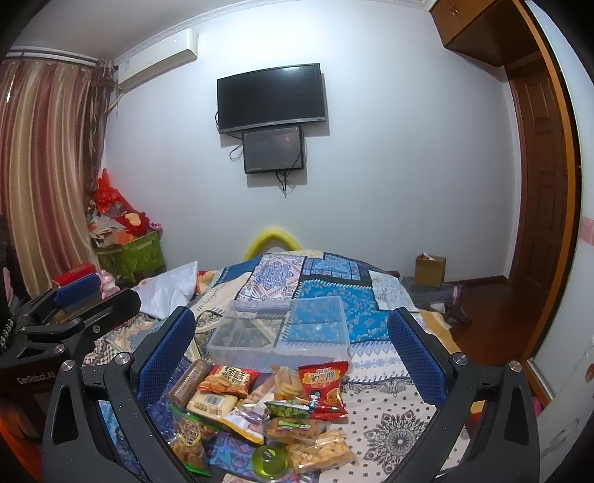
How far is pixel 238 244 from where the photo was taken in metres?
1.701

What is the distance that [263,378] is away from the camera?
37.3cm

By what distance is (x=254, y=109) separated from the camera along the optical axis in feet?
4.311

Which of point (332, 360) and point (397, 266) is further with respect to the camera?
point (397, 266)

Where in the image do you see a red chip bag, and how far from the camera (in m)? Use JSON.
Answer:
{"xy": [323, 382], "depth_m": 0.320}

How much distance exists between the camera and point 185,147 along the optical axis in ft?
4.989

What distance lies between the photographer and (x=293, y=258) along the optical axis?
32.58 inches

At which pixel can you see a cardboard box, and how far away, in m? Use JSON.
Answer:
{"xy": [428, 269], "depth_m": 1.261}

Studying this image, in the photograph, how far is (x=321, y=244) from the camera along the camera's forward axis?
161.9 centimetres

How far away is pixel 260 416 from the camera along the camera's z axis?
252 millimetres

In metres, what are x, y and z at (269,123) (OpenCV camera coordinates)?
(-0.135, -0.793, 1.336)

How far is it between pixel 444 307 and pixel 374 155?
109.9 centimetres

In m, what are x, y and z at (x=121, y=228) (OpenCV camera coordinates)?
(-1.247, -0.134, 1.363)

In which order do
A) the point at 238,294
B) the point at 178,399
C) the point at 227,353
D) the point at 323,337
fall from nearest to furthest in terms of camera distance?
the point at 178,399, the point at 227,353, the point at 323,337, the point at 238,294

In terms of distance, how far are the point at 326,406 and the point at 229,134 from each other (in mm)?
1644

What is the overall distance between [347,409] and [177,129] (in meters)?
1.941

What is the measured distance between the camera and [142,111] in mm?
1455

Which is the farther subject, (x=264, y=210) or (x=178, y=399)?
(x=264, y=210)

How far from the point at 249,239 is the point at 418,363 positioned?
5.388 feet
